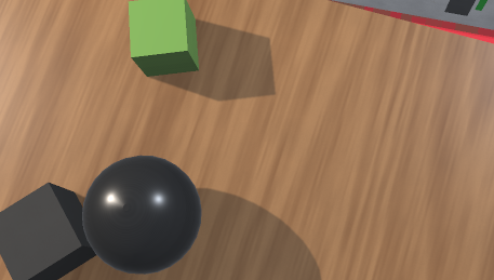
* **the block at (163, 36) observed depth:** 0.40 m
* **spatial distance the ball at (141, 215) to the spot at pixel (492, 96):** 0.22 m
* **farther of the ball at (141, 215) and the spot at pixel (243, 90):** the spot at pixel (243, 90)
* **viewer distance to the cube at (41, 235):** 0.37 m
